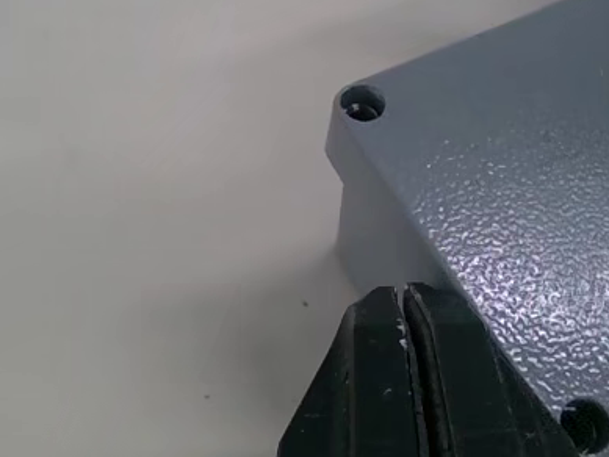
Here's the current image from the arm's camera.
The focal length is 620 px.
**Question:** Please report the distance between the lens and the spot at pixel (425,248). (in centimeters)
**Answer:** around 9.6 centimeters

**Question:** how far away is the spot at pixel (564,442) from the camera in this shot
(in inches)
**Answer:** around 2.4 inches

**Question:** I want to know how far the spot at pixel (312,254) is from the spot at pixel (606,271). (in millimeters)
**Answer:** around 75 millimeters

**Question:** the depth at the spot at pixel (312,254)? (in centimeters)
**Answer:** around 15.4 centimeters

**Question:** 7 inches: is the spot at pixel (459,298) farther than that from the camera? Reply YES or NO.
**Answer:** NO

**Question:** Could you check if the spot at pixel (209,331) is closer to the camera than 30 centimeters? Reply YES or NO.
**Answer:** YES

